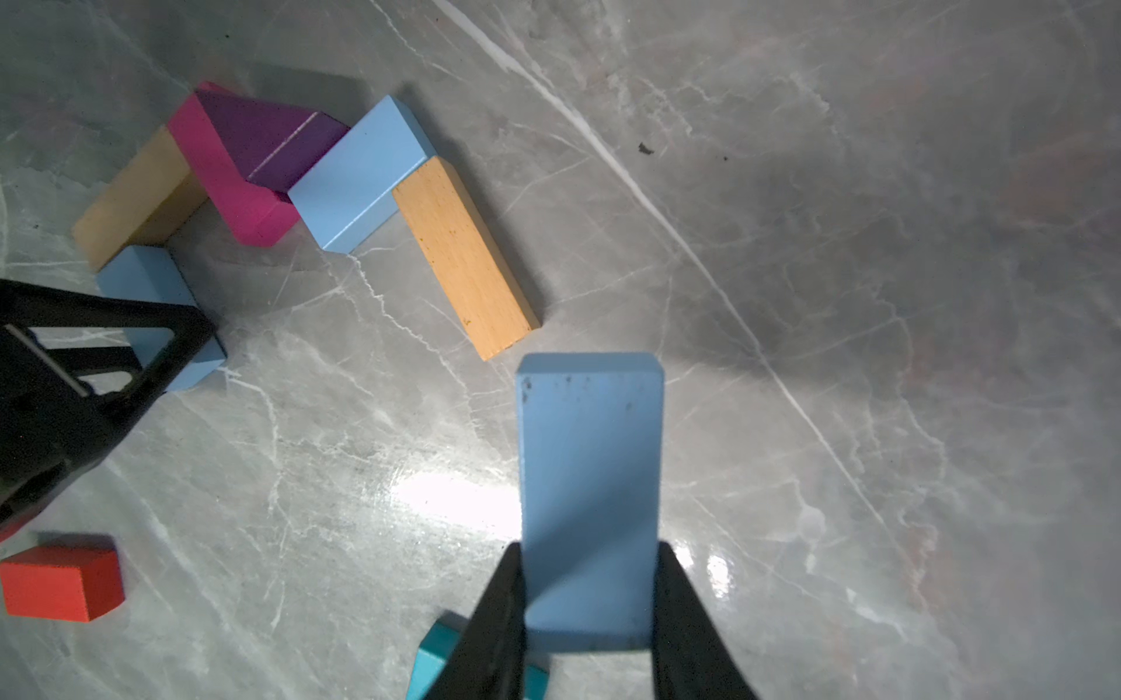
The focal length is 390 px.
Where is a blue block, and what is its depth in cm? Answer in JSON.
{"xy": [589, 399], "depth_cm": 7.6}
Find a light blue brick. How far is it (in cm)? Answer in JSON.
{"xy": [142, 275], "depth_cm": 18.4}
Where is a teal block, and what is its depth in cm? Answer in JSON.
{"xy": [441, 637], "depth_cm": 18.4}
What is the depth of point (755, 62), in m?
0.146
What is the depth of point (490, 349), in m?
0.159
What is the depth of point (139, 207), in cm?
18.2
